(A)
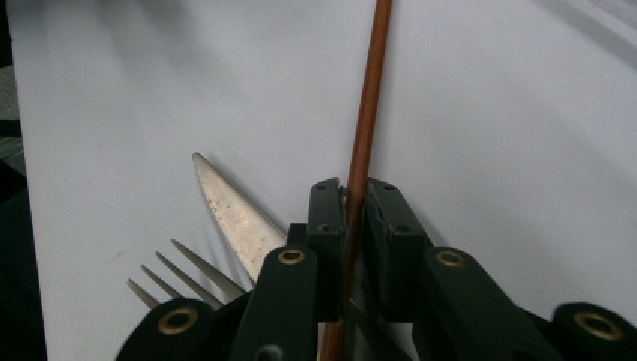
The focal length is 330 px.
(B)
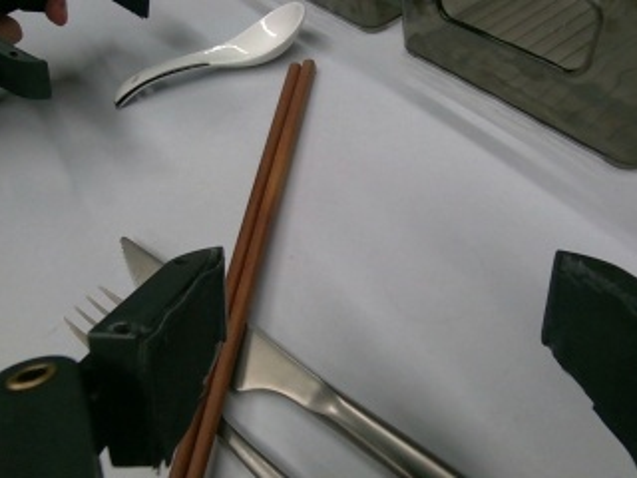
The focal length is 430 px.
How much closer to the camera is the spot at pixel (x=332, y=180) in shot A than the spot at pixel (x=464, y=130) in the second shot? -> 10.6cm
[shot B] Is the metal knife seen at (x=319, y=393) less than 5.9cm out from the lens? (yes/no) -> no
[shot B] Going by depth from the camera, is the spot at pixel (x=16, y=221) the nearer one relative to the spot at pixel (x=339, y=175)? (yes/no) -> no
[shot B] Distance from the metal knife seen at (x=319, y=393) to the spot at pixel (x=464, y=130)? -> about 14.1cm
